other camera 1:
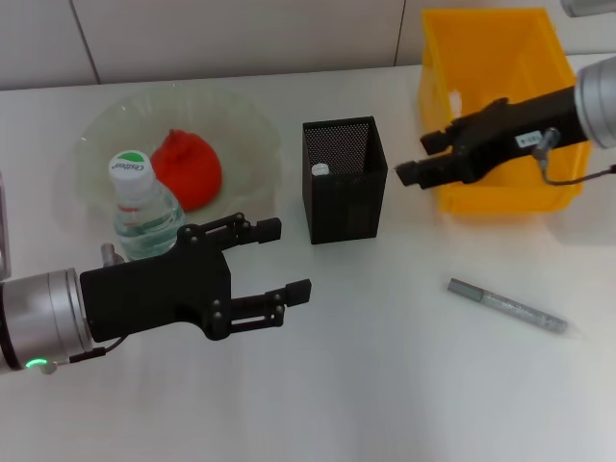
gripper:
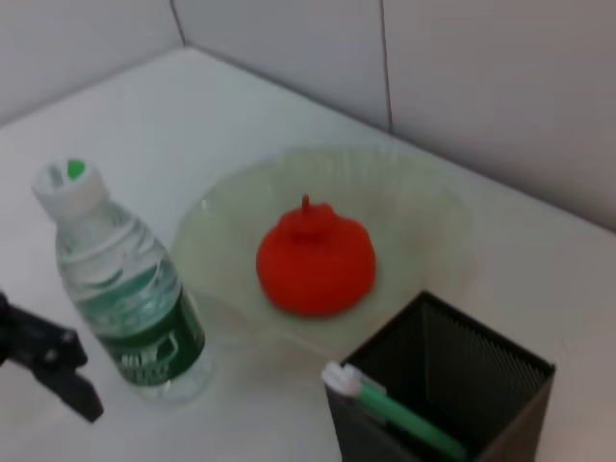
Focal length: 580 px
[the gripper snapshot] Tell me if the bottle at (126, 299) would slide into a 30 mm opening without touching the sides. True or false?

False.

